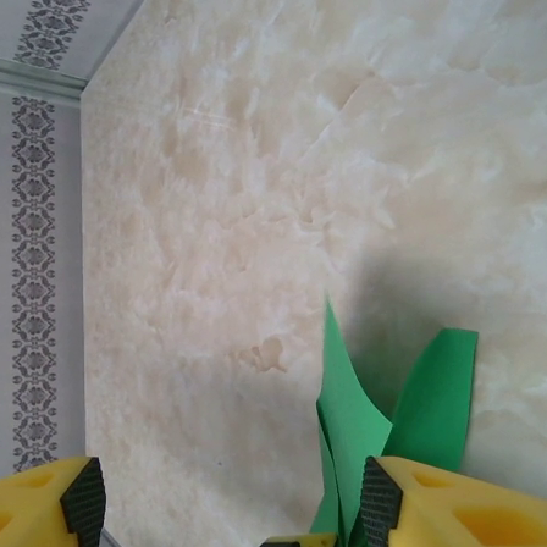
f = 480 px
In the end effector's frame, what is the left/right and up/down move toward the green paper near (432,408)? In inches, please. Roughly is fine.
right: 4; down: 3

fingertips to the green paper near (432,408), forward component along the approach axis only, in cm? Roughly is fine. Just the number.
13

